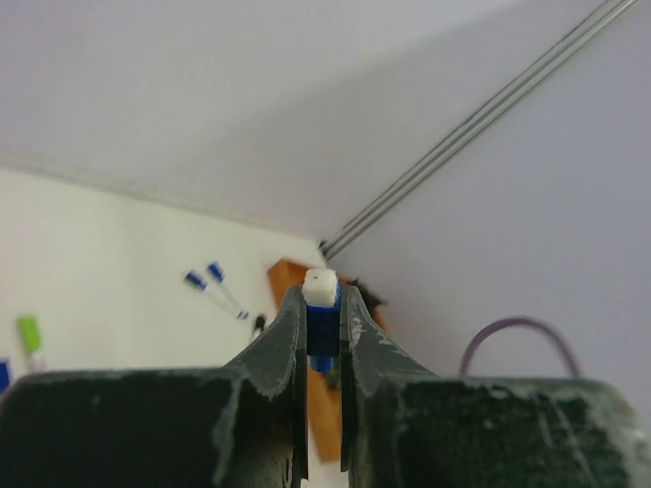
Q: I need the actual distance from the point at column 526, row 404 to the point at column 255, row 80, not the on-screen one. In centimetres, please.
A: 59.0 centimetres
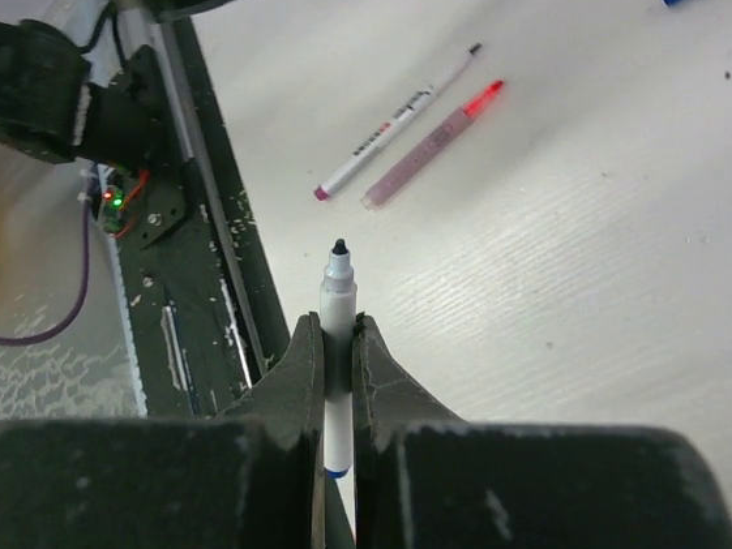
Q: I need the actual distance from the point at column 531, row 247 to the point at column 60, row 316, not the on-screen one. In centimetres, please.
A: 46.4 centimetres
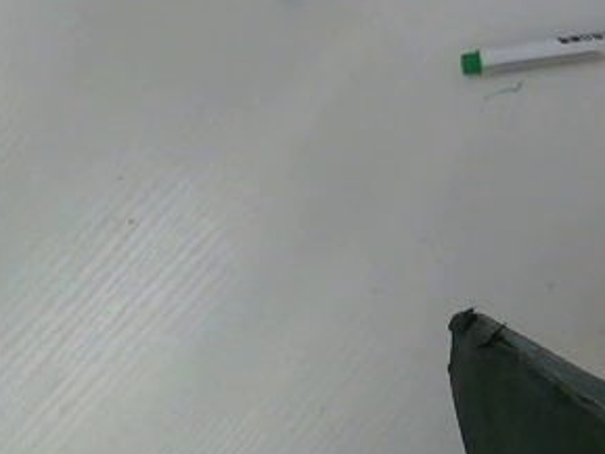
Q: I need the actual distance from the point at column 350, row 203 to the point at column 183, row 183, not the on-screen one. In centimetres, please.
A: 7.5 centimetres
